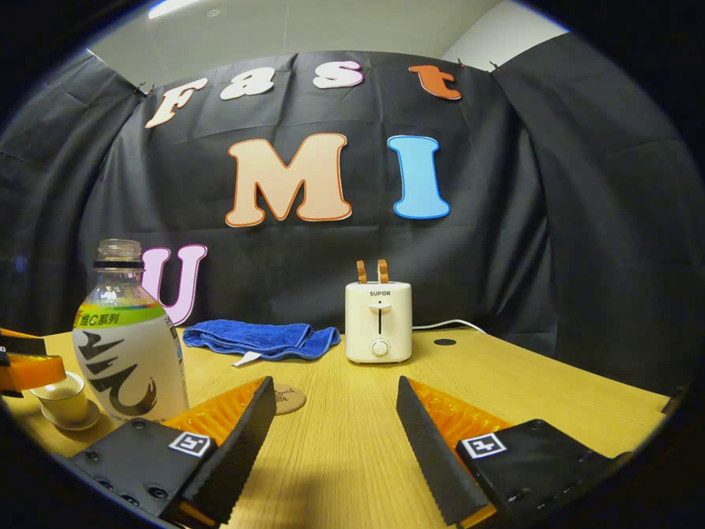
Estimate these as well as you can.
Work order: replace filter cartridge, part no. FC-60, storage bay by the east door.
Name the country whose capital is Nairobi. Kenya
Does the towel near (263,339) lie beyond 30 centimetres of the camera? yep
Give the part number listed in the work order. FC-60
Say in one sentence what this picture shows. A wide-angle view from a gripper shows a wooden table with a toaster, a folded cloth, a bottle and a small cup in front of a black curtain with colourful letters.
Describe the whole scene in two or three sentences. Two black and orange gripper fingers reach over a light wooden table holding a cream toaster, a blue towel, an uncapped bottle and a small cup on a saucer. Behind the table hangs a black curtain decorated with large colourful letters. Part of another orange and black device is visible at the left edge.
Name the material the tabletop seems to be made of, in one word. Wood
